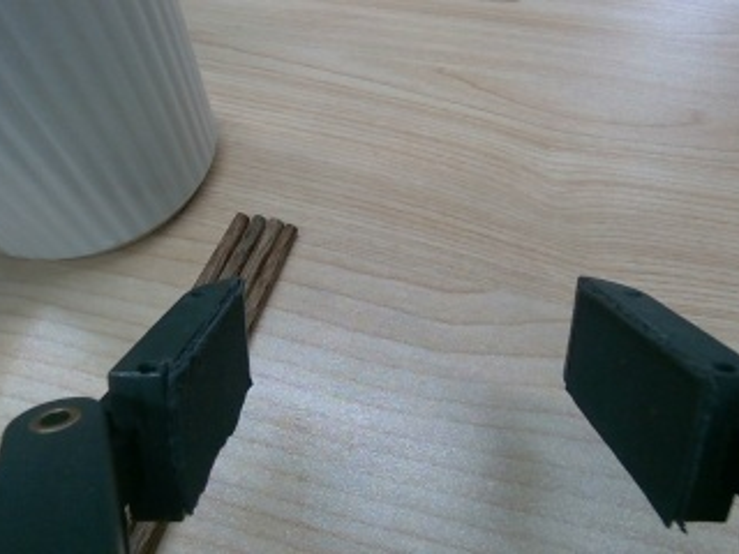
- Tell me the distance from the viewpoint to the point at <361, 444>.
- 12.3 centimeters
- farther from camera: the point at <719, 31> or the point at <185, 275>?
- The point at <719, 31>
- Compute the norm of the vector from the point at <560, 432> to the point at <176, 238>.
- 12.3 centimeters
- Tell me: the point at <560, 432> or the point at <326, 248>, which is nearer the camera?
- The point at <560, 432>
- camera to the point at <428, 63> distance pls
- 20.0 centimeters
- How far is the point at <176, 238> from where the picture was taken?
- 15.6 centimeters
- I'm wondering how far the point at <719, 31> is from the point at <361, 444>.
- 22.5 centimeters
